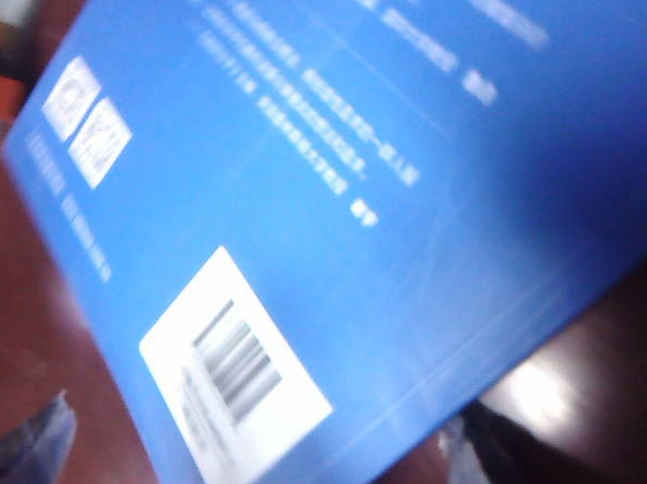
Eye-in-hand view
Report the horizontal and vertical correction that brings the gripper in line with the blue book at pixel [323, 190]. No need to be exact. Reply in plain English.
13 millimeters right and 34 millimeters up to line up with the blue book at pixel [323, 190].
remaining gripper advance to the blue book at pixel [323, 190]? No need to be exact. Tell me briefly.
Roughly 34 millimeters ahead of the tips.
